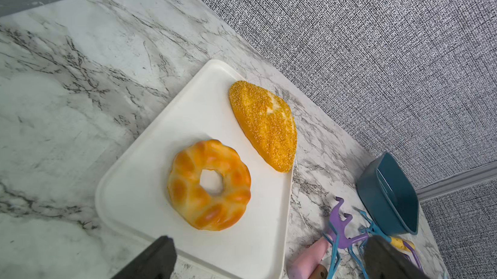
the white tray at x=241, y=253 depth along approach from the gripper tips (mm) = 89
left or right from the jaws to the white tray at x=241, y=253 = left
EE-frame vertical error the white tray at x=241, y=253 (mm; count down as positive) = 140
